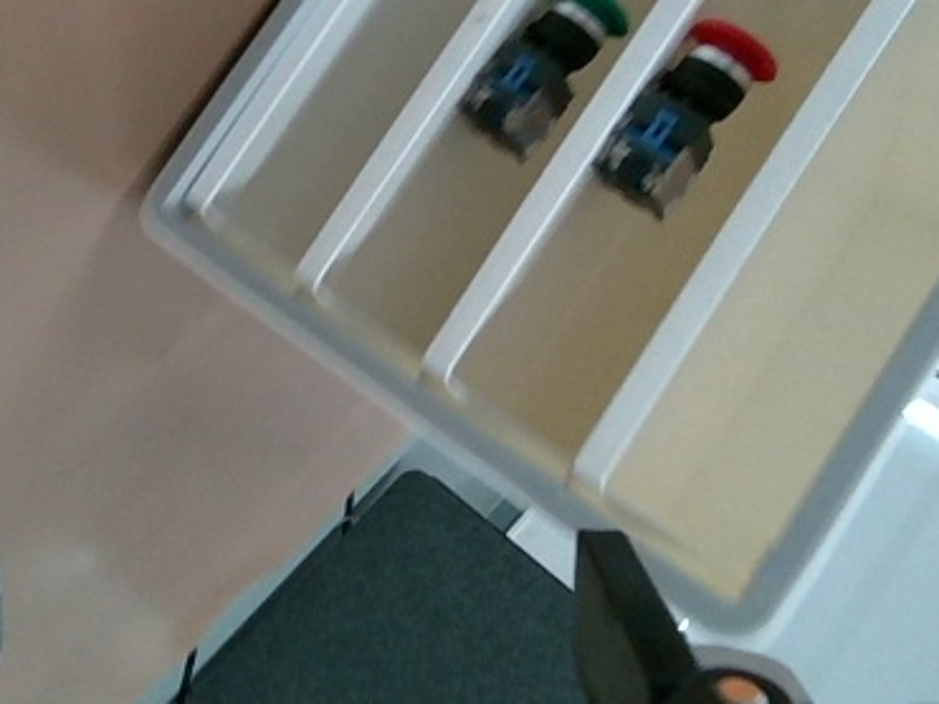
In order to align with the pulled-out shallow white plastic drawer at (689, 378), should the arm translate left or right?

right

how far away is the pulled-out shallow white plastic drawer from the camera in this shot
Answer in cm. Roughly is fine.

approx. 34 centimeters

